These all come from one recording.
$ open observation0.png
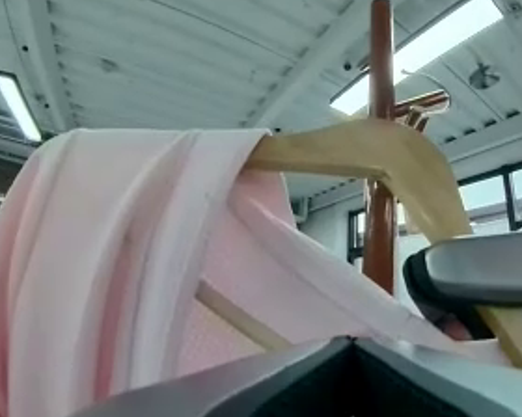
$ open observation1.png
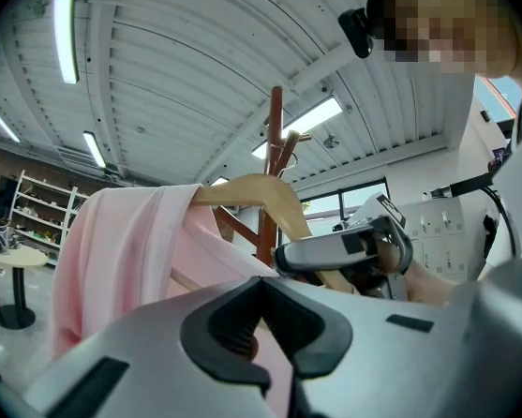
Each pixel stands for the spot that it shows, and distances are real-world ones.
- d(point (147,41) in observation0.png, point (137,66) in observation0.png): 1 ft.
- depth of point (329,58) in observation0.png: 6 ft.
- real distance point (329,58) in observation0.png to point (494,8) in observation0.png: 3 ft.
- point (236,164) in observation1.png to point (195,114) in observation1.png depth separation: 4 ft.
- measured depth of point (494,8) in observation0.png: 3 ft.
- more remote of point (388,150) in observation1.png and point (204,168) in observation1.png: Point (204,168) in observation1.png.
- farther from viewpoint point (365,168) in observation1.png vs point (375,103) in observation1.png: Point (365,168) in observation1.png.
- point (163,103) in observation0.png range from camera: 10 ft.
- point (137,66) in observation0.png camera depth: 8 ft.
